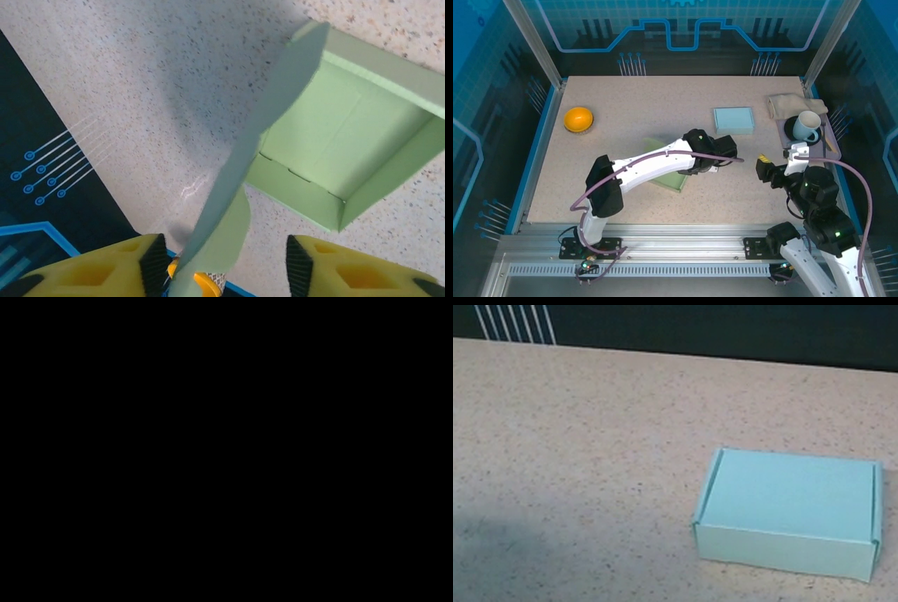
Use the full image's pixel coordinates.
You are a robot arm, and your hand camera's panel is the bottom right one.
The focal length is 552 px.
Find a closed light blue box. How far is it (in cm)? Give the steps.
Position in the image: (790, 512)
Opposite edges: (698, 500), (881, 523)
Size in pixels = sqrt((881 - 698)^2 + (523 - 500)^2) = 184 px
Actual size: about 15.5 cm
Depth = focal length * actual size / size in pixels = 552 * 15.5 / 184 = 46.5 cm
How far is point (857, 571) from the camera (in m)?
0.45
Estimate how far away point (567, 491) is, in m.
0.56
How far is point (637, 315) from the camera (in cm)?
72.6
